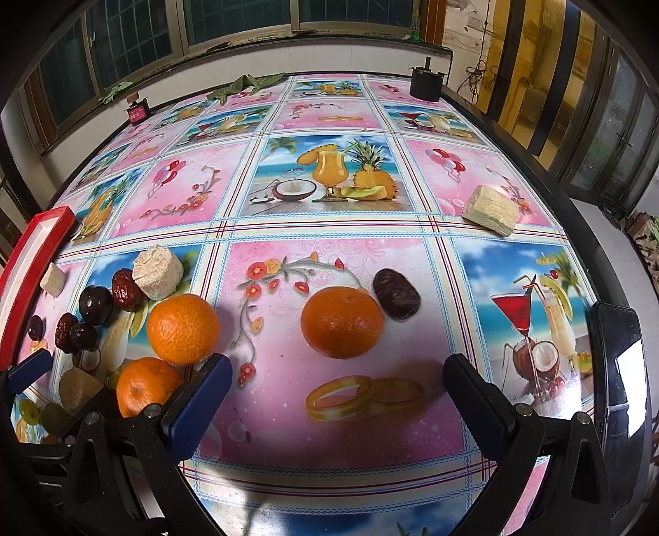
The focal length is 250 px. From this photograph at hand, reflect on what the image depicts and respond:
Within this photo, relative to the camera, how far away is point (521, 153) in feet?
0.789

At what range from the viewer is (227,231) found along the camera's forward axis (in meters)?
0.160

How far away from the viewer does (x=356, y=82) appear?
15.38 inches

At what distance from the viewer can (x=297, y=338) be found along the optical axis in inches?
4.74

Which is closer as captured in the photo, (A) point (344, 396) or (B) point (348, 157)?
(A) point (344, 396)

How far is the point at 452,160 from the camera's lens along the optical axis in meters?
0.218

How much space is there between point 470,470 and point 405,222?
0.153m

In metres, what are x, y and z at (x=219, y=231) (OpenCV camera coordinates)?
(-0.081, -0.037, 0.160)

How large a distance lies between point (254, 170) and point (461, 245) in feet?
0.593

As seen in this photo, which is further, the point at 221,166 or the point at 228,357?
the point at 221,166

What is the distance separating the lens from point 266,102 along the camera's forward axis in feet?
1.057

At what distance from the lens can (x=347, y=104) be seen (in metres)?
0.303

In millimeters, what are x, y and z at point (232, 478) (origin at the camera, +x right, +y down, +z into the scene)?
(-46, 86, 80)

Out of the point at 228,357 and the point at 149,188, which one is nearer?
the point at 228,357

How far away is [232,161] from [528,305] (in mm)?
274

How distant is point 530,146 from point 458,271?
1.372 metres

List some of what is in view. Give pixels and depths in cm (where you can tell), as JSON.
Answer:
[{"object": "pale chunk", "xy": [491, 209], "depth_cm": 14.2}, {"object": "black pot", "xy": [426, 85], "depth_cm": 32.6}, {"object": "dark date", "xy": [396, 294], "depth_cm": 11.8}, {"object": "dark phone", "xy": [618, 363]}]

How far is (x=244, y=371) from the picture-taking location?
11.0 centimetres
